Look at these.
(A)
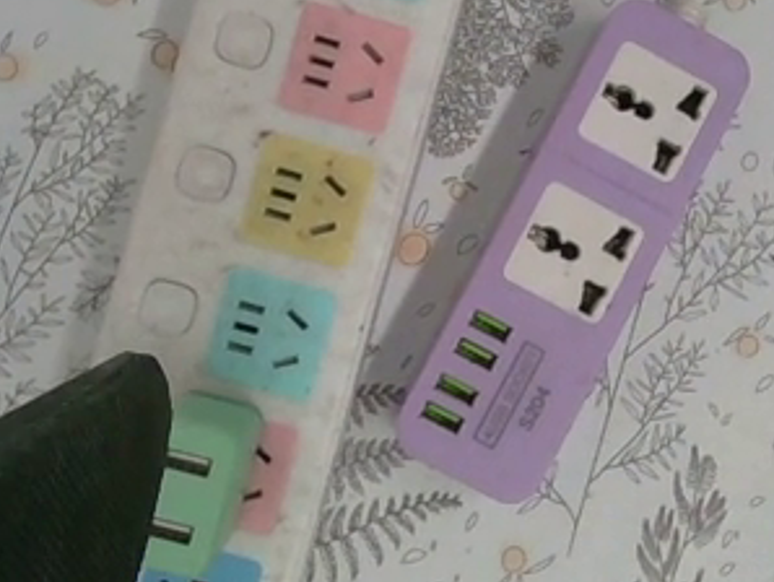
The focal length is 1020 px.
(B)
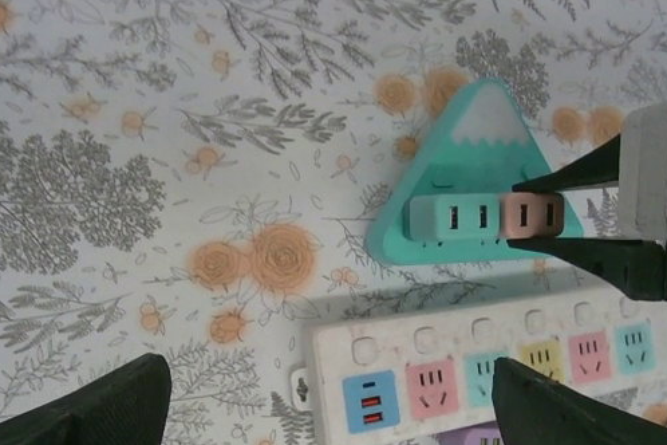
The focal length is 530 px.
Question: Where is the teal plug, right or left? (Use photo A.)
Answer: left

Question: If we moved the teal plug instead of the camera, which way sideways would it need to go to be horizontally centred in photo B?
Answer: left

